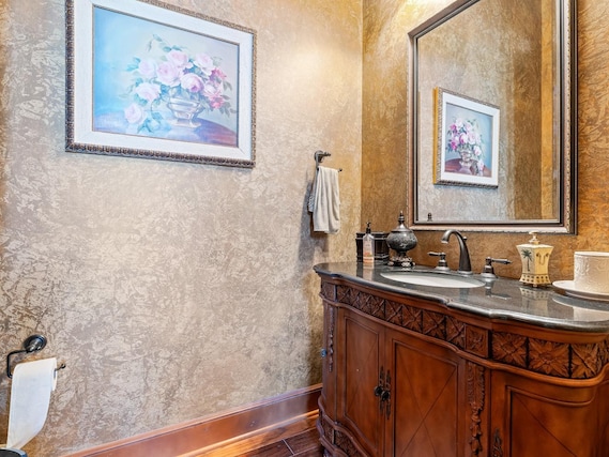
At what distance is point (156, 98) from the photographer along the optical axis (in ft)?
4.90

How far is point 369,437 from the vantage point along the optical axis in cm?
123

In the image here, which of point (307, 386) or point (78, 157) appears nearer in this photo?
point (78, 157)

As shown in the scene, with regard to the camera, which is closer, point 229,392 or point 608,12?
point 608,12

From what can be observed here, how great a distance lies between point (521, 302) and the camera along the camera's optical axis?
0.88 m

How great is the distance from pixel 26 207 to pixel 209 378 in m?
1.14

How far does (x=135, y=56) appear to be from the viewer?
4.74 ft

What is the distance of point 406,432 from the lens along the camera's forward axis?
1.07 m

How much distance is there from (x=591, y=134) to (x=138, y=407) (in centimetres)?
218

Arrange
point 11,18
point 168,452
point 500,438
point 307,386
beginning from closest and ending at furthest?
point 500,438
point 11,18
point 168,452
point 307,386

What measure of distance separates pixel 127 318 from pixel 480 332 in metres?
1.45

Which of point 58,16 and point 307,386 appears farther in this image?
point 307,386

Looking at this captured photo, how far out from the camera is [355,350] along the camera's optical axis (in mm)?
1338

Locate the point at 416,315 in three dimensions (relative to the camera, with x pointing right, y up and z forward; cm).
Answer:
(37, -29, 102)

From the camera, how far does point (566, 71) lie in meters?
1.11

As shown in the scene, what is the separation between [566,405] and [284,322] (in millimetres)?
1341

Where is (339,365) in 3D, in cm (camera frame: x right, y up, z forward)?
(16, -64, 143)

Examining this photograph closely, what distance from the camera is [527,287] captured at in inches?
42.8

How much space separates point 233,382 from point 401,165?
1.55 metres

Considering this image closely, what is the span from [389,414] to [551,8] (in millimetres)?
1643

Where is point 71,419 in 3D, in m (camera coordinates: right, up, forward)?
(-1.02, -0.83, 1.36)

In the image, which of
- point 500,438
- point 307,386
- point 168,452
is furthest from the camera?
point 307,386

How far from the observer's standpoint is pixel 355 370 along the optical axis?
4.39ft
